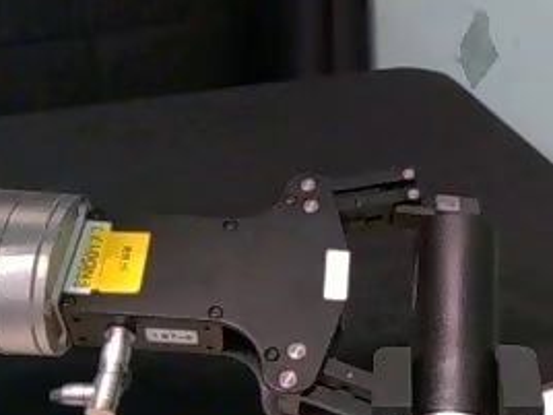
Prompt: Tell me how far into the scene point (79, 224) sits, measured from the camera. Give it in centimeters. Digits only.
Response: 31.1

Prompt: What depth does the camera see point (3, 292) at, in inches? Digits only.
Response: 11.6

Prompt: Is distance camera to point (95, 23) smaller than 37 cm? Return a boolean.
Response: false

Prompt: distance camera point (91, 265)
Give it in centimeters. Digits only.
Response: 30.7

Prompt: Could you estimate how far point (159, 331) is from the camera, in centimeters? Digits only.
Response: 30.3

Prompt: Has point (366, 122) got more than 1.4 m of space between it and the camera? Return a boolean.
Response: false

